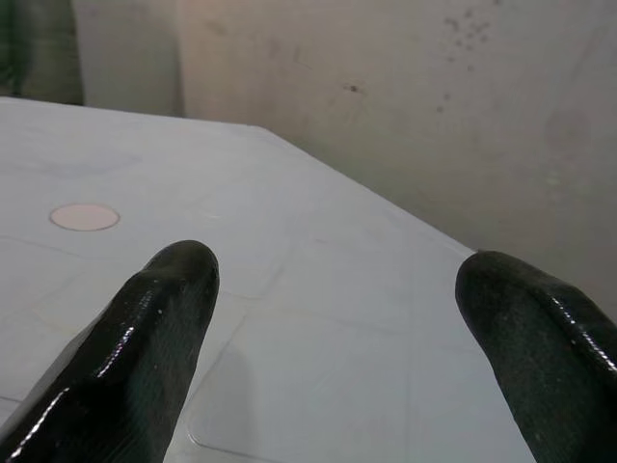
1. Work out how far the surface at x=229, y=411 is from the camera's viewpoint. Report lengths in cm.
Roughly 20.7 cm
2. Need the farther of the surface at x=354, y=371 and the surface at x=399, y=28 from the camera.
The surface at x=399, y=28
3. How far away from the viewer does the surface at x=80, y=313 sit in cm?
Roughly 24.1 cm
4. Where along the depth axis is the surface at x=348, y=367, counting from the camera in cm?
Roughly 25.7 cm
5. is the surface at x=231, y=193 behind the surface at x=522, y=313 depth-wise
Yes
